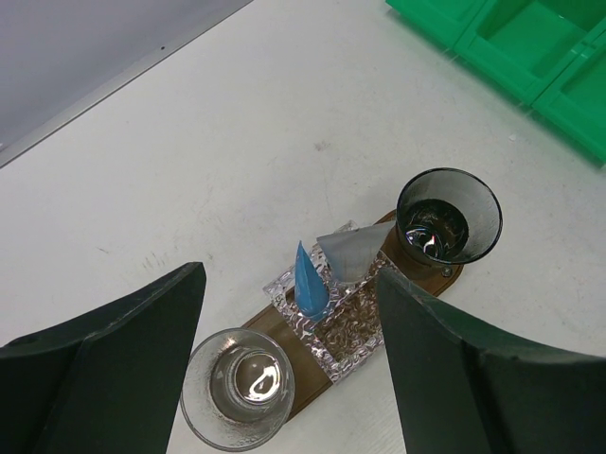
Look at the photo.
Could you check which is nearer to the camera, point (477,400) or point (317,197)?
Answer: point (477,400)
Not the pixel distance, the real one: how far is point (468,217) from point (404,76) (cm)? Round it.
Answer: 26 cm
For this photo, is point (314,392) or point (219,170) closer to the camera?
Answer: point (314,392)
Camera-to-point (404,76) range (cm)? Round it.
Answer: 50 cm
What is the distance between the camera and point (489,29) (cm)? Round it.
Answer: 48 cm
Report the depth value at point (468,217). [cm] Round it.
Answer: 33 cm
Let me check the distance from point (314,392) to point (489,29). [cm] Round it.
Answer: 49 cm
